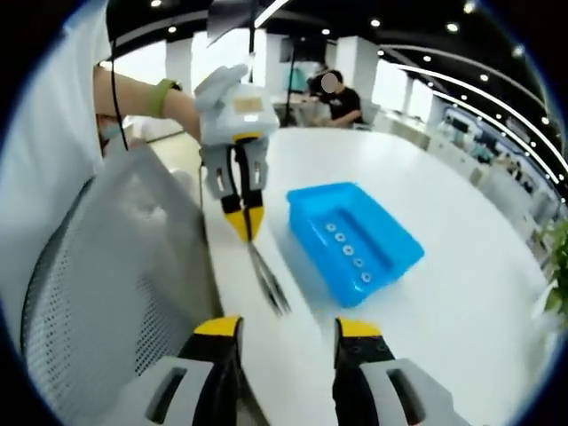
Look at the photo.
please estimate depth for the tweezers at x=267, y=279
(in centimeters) 21.6
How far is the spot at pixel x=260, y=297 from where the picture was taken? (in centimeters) 19.7
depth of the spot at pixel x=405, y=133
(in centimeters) 237.9
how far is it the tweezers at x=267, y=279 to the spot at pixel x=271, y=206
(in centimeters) 14.2
